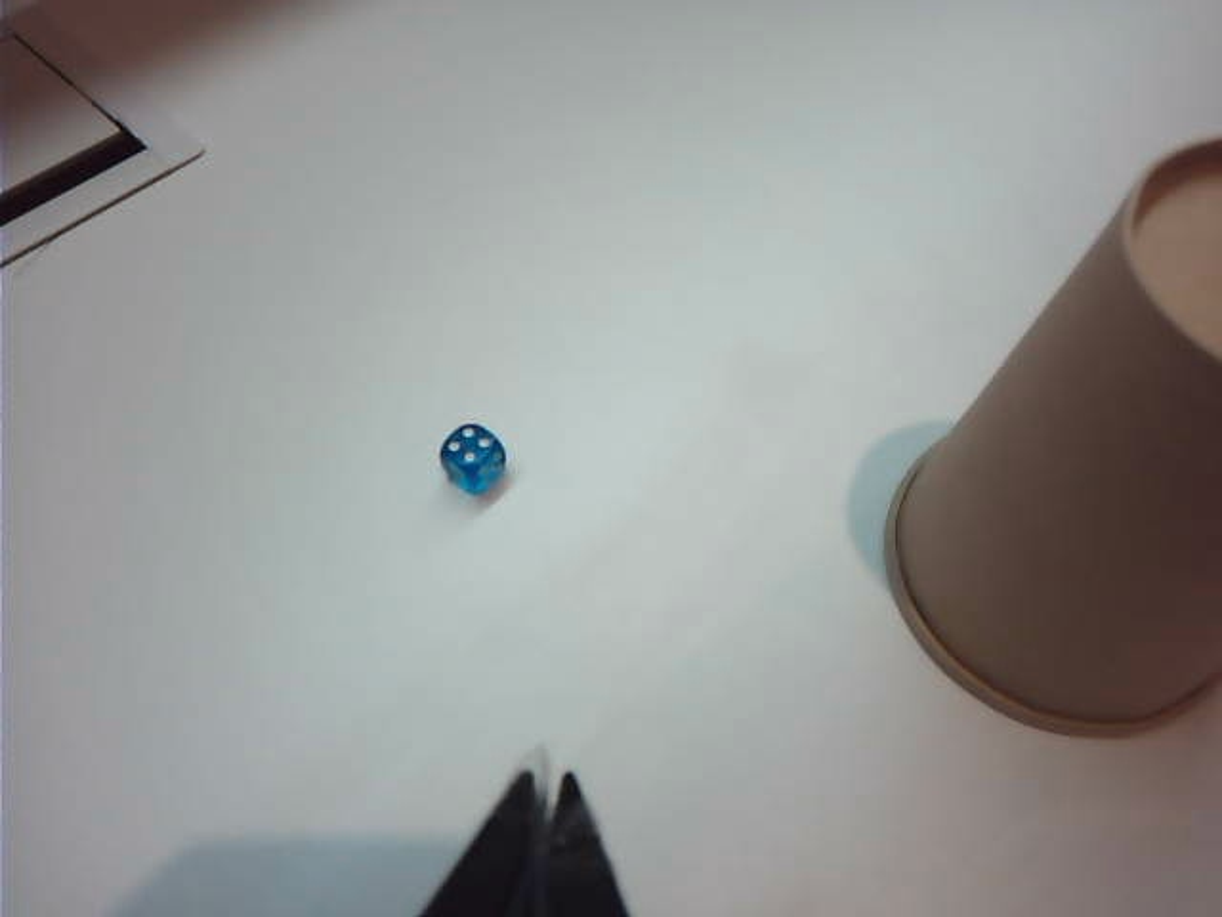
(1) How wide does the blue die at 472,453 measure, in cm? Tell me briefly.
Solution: To fit around the blue die at 472,453, the fingers should spread 1.5cm.
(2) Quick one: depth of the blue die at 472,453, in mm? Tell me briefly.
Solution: From the lens, the blue die at 472,453 is about 200mm away.
